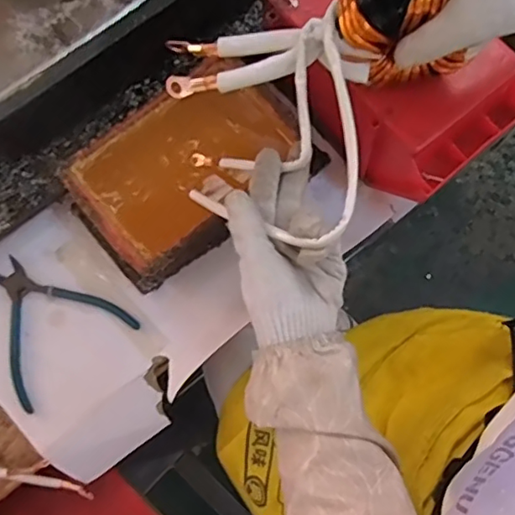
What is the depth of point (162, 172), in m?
0.529
